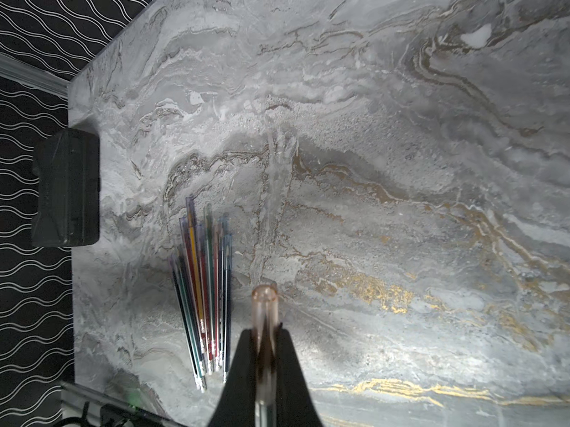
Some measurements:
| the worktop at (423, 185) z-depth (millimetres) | 237 |
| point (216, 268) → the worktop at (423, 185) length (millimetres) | 276 |
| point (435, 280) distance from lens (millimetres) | 231 |
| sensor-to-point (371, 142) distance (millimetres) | 259 |
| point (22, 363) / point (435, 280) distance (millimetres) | 823 |
